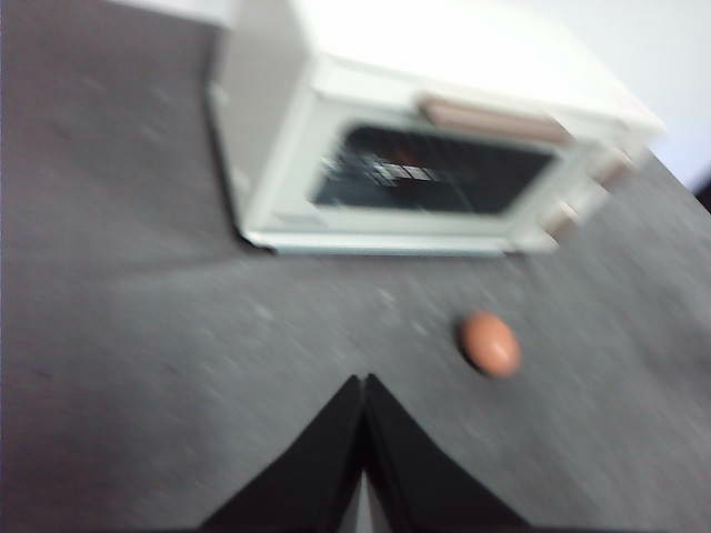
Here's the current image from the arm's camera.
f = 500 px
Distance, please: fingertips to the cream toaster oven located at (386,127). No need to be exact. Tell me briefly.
roughly 273 mm
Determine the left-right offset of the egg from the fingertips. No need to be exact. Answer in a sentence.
It's 113 mm to the right.
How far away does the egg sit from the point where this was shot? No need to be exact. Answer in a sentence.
The depth is 457 mm.
